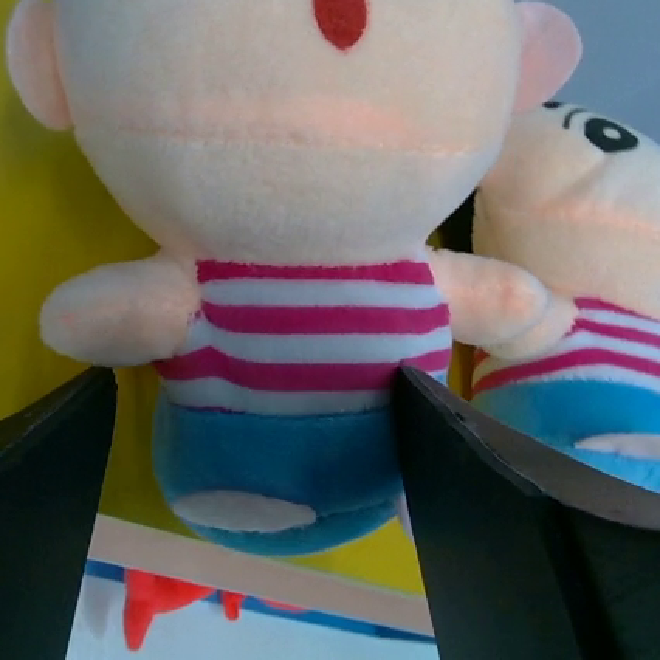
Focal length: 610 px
* **range to the doll near (288, 90) from gripper tips:** 7 cm
